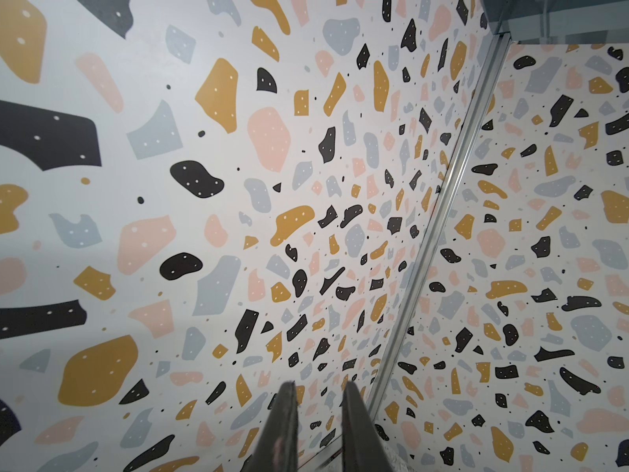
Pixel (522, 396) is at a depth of 0.53 m.
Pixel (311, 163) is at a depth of 0.34 m.
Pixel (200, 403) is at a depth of 0.33 m.
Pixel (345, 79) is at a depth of 0.34 m.
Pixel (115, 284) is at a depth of 0.23 m.
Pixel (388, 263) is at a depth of 0.57 m.
